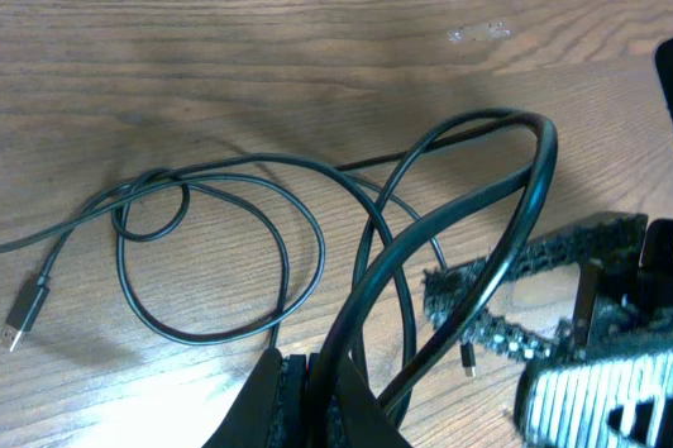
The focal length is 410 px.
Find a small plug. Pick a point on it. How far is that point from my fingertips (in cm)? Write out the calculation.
Where the fingertips would meet: at (302, 373), depth: about 9.5 cm
Small plug: at (23, 311), depth: about 24.3 cm
Forward = object depth - fingertip depth = 24.3 - 9.5 = 14.8 cm
Right of the fingertips: about -16.9 cm
Down from the fingertips: about 1.6 cm
Total distance = sqrt(forward^2 + right^2 + down^2) = sqrt(14.8^2 + (-16.9)^2 + 1.6^2) = 22.5 cm
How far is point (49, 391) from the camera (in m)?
0.243
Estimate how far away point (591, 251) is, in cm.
13.7
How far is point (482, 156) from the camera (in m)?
0.386
